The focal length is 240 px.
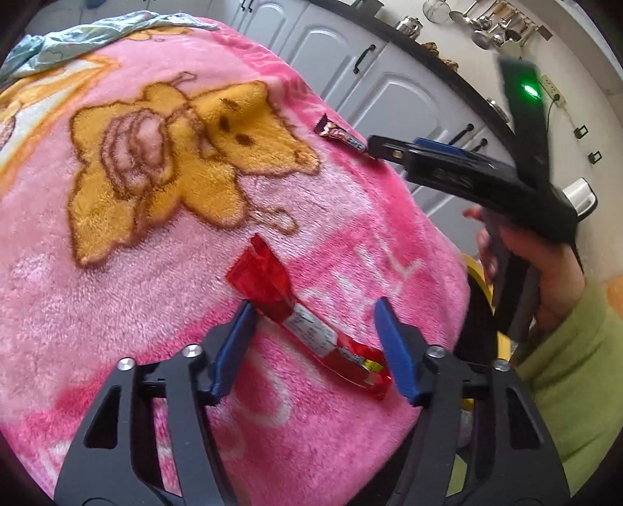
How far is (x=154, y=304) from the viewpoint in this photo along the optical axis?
9.3 cm

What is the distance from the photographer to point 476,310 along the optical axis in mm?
404

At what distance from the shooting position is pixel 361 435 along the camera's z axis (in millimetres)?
105

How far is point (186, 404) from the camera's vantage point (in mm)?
50

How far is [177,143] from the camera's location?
0.14m

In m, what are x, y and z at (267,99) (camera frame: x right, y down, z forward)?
(-0.045, -0.151, 0.209)

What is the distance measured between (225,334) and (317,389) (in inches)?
2.36

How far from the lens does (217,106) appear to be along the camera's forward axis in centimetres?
16.6

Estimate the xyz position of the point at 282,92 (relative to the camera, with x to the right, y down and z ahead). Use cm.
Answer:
(-3.3, -17.6, 22.9)

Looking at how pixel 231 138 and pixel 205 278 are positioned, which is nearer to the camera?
pixel 205 278

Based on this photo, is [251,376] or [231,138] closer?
[251,376]

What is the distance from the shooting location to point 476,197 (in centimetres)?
11.0

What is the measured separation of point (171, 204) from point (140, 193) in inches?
0.88

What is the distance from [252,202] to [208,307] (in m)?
0.07

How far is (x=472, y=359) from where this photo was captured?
1.231 feet

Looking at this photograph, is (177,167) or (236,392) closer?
(236,392)

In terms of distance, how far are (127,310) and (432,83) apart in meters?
0.79

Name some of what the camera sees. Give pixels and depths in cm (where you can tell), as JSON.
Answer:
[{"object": "green sleeve", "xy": [576, 370]}, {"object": "pink blanket", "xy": [136, 311], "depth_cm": 8.6}, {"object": "red wrapper", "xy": [312, 331], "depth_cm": 10.7}]
